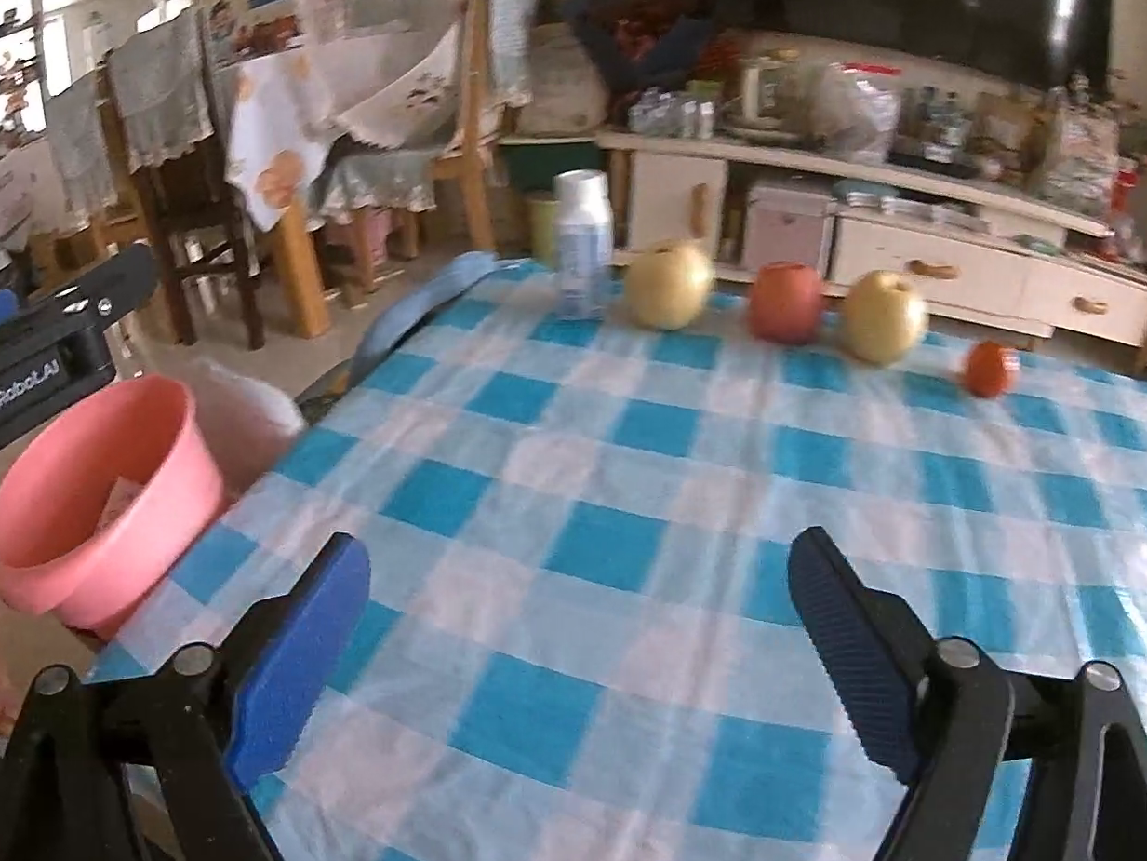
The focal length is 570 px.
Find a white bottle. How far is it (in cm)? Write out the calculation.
Pixel: (581, 219)
Edge pixels: (583, 170), (583, 318)
Size in the image = 318 - 170 = 148 px
Actual size ~ 13.5 cm
Depth = focal length * actual size / size in the image = 570 * 13.5 / 148 = 52.0 cm
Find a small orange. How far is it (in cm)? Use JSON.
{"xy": [990, 374], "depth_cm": 40.1}
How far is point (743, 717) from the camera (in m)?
0.219
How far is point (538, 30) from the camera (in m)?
1.445
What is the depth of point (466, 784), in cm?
19.4
